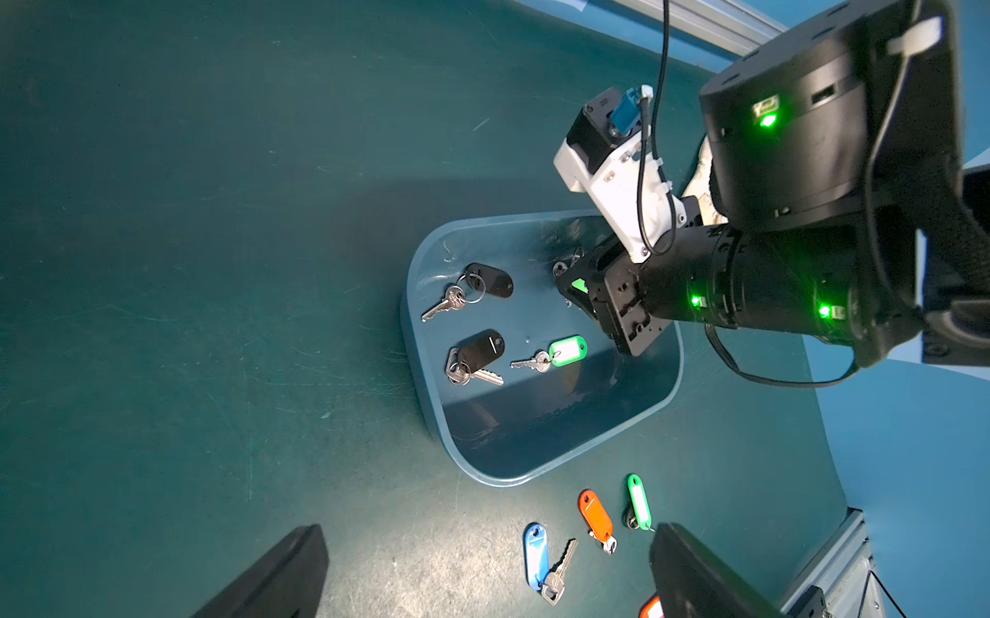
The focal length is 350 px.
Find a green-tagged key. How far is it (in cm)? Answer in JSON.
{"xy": [568, 350], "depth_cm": 32.8}
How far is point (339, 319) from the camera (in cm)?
24.2
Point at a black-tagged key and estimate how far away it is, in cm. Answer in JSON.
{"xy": [496, 279], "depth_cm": 30.0}
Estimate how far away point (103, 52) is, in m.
0.202
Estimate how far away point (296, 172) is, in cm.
24.1
